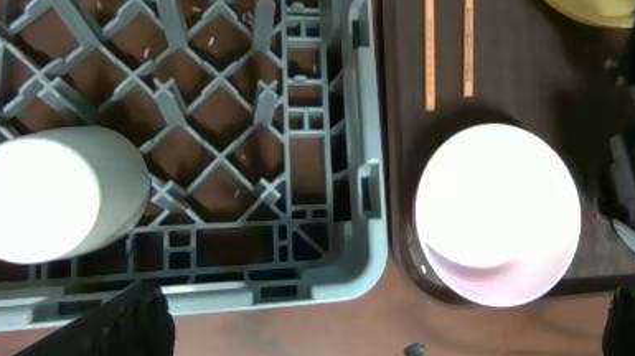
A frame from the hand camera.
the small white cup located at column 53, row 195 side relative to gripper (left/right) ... Left.
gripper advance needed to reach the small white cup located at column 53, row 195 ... 128 millimetres.
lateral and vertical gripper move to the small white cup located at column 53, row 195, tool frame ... 146 millimetres to the left and 60 millimetres down.
